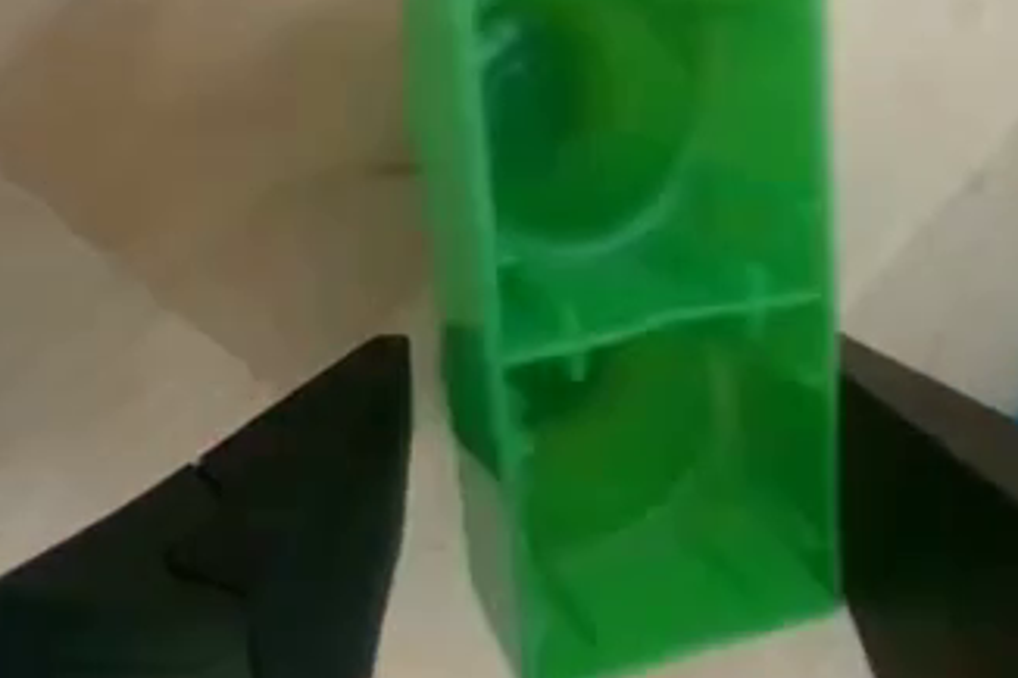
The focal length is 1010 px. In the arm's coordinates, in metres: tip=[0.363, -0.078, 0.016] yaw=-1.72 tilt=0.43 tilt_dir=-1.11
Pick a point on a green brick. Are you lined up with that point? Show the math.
Green brick: pixel (626, 273)
Going straight down, the gripper lands at: (599, 371)
Gap right in the picture ≈ -0.002 m
Gap up in the picture ≈ 0.012 m
Picture right, in the arm's axes = (cos(yaw), sin(yaw)) = (cos(-1.72), sin(-1.72)) = (-0.149, -0.989)
Picture up, in the arm's axes = (-sin(yaw), cos(yaw)) = (0.989, -0.149)
Move = gap right · picture right + gap up · picture up = -0.002 · (-0.149, -0.989) + 0.012 · (0.989, -0.149) = (0.012, 0.000) m
Goal = tip + move = (0.363, -0.078) + (0.012, 0.000) = (0.375, -0.078) m
Distance to move = √(0.012² + 0.000²) = 0.012 m
Lined up (within 0.02 m)? 0.012 < 0.02, so yes
